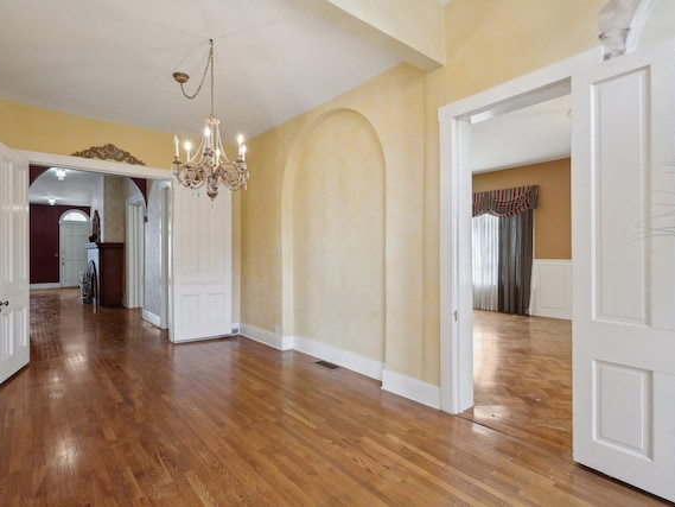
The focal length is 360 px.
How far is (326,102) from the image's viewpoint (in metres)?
4.20

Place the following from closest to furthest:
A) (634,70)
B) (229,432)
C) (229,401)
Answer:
(634,70), (229,432), (229,401)

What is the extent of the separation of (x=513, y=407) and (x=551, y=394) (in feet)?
1.76

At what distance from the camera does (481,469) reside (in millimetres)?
2184

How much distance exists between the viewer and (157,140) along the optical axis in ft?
16.4

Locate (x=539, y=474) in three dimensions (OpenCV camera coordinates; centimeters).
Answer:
(115, 126, 214)

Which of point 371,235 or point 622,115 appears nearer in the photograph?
point 622,115

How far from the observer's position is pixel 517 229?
736 centimetres

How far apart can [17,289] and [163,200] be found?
2.67 metres

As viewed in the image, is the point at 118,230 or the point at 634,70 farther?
the point at 118,230

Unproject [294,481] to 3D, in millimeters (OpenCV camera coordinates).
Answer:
(-242, 1277, 2037)

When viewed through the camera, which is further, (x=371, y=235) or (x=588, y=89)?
(x=371, y=235)

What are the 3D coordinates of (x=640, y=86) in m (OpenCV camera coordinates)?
(1.57, -0.87, 1.97)

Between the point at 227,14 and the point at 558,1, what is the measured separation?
221 centimetres

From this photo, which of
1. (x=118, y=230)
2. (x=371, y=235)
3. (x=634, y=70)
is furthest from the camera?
(x=118, y=230)

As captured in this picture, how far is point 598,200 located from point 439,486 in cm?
182

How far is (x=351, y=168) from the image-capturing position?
4049 millimetres

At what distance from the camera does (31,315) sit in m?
7.19

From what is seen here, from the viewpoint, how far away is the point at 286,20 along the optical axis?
8.99 ft

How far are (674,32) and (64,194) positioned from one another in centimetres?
1368

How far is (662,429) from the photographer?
1.92m

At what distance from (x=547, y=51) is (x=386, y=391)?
2.89m

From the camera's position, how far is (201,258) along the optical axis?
5357 mm
